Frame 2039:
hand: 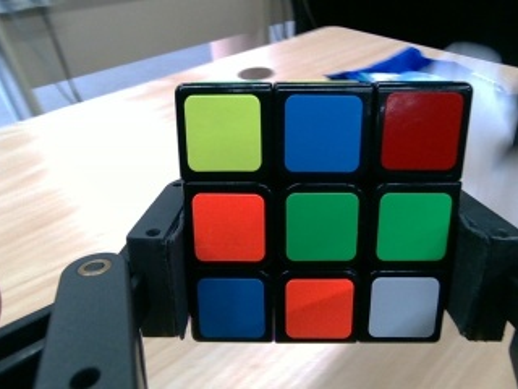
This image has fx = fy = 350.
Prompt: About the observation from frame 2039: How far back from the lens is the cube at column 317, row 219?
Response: 0.08 meters

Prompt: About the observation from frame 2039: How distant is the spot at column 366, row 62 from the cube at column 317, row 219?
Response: 0.47 meters

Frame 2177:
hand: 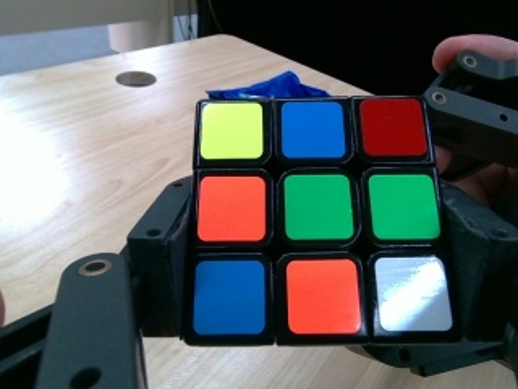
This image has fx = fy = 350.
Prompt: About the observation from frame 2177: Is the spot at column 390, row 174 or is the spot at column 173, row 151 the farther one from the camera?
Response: The spot at column 173, row 151

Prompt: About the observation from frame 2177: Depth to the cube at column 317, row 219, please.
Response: 0.09 meters

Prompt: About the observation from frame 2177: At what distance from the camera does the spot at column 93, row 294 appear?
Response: 0.06 meters

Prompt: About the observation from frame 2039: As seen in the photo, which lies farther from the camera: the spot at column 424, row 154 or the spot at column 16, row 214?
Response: The spot at column 16, row 214

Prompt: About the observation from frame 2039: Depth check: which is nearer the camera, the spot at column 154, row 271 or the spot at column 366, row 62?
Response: The spot at column 154, row 271

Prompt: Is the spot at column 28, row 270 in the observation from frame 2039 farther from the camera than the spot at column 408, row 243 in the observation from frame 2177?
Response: Yes

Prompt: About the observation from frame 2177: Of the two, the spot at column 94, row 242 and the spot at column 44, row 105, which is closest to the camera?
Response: The spot at column 94, row 242

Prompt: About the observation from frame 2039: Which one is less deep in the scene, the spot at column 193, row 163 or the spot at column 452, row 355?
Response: The spot at column 193, row 163

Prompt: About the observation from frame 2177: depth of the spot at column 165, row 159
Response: 0.33 meters

